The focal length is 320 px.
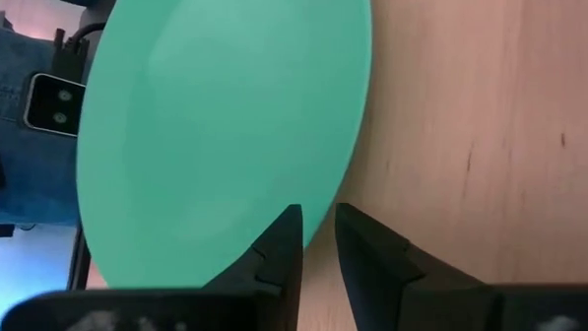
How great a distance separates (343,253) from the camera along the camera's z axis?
3.91 inches

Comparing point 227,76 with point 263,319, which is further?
point 227,76

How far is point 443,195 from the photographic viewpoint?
107mm

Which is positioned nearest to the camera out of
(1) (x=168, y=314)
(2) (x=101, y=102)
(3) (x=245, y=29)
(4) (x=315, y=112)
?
(1) (x=168, y=314)

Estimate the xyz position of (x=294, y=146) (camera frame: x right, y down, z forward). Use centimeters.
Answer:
(0.0, -0.8, 13.5)

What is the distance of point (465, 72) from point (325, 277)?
91mm

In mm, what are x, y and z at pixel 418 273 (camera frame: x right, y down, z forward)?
(24, 21, 62)

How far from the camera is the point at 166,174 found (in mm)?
191

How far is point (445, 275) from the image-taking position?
62 millimetres

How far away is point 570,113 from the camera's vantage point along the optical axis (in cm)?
9.0

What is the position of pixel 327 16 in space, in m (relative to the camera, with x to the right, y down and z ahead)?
(0.014, -0.061, 0.131)

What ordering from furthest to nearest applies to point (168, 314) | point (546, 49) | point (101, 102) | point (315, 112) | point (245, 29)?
1. point (101, 102)
2. point (245, 29)
3. point (315, 112)
4. point (546, 49)
5. point (168, 314)

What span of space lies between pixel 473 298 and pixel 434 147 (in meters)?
0.08

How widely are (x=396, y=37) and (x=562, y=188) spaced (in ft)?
0.25

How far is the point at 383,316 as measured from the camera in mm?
71

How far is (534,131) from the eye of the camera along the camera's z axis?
0.310 ft

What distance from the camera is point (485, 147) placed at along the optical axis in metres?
0.10

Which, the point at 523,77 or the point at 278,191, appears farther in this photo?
the point at 278,191

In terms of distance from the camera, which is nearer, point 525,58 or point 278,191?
point 525,58

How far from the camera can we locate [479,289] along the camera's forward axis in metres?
0.04

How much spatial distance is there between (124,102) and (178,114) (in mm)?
59

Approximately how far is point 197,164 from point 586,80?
0.532ft

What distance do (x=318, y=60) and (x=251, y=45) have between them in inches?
1.87
